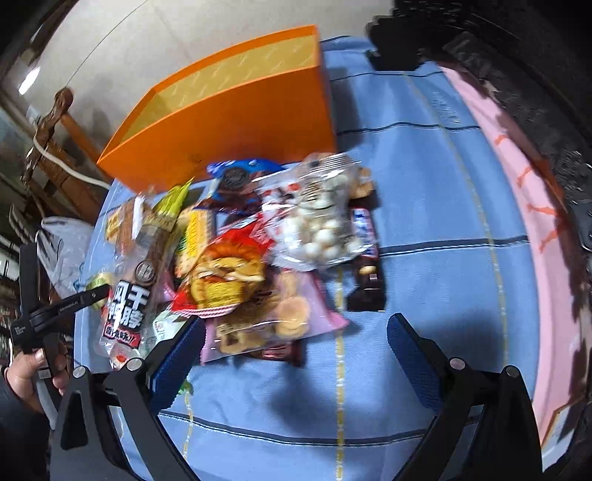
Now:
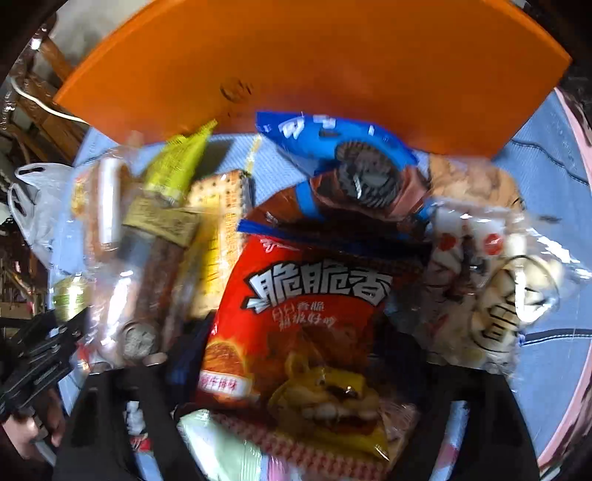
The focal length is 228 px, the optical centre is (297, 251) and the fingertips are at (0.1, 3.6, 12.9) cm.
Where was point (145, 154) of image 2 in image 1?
[157, 197]
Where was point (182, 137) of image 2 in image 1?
[177, 186]
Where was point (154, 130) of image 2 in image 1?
[161, 184]
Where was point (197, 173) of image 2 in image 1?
[185, 207]
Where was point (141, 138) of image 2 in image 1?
[153, 191]
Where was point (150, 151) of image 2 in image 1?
[161, 195]
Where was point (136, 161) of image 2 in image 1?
[152, 201]
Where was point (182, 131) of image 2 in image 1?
[176, 183]
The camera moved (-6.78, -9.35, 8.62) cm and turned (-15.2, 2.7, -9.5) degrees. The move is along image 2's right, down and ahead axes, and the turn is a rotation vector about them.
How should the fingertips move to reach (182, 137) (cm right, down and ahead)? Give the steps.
Match in image 1: (177, 186)
Lens distortion: large, but it mostly cancels out here
With the camera's turn undone = (177, 186) rotated by (15.2, -2.7, 9.5) degrees = (165, 86)
Shift in y = 86 - 137 = -51 px
Pixels from centre = 86 - 251 = -165 px
Depth = (focal length * move down - pixels from centre * move ahead) / shift = (228 * (-9.35) - (-165) * 8.62) / (-51) = (-2131.8 - (-1422.3)) / (-51) = -709.5 / (-51) = 13.9 cm
Right of the camera ≈ -8.6 cm
Down from the camera ≈ -8.5 cm
Offset = (right, down, depth) - fingertips = (-8.6, -8.5, 13.9) - (0.1, 3.6, 12.9) = (-8.7, -12.1, 1.0) cm
Between the fingers? no
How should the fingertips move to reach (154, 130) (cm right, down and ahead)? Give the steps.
Match in image 1: (161, 184)
Lens distortion: large, but it mostly cancels out here
With the camera's turn undone = (161, 184) rotated by (15.2, -2.7, 9.5) degrees = (146, 79)
Shift in y = 79 - 130 = -51 px
Pixels from centre = 79 - 251 = -172 px
Depth = (focal length * move down - pixels from centre * move ahead) / shift = (228 * (-9.35) - (-172) * 8.62) / (-51) = (-2131.8 - (-1482.64)) / (-51) = -649.16 / (-51) = 12.7 cm
Right of the camera ≈ -10.6 cm
Down from the camera ≈ -9.0 cm
Offset = (right, down, depth) - fingertips = (-10.6, -9.0, 12.7) - (0.1, 3.6, 12.9) = (-10.7, -12.6, -0.2) cm
Between the fingers? no
